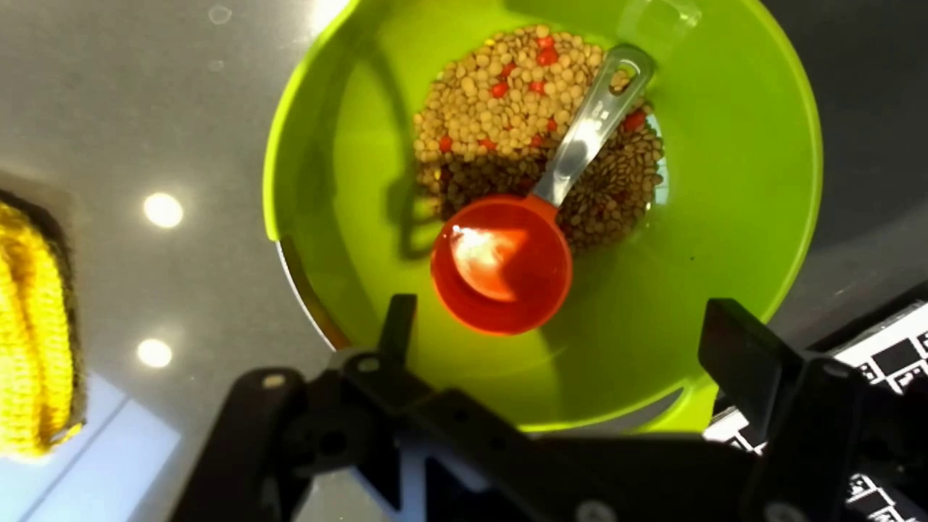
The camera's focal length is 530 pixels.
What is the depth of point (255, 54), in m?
0.25
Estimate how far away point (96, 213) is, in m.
0.28
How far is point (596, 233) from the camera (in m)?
0.26
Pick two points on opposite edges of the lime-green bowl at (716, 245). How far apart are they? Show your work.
Real size ≈ 18.4 cm
Opposite edges: (265, 214), (815, 214)
Size in pixels = 815 − 265 = 550 px
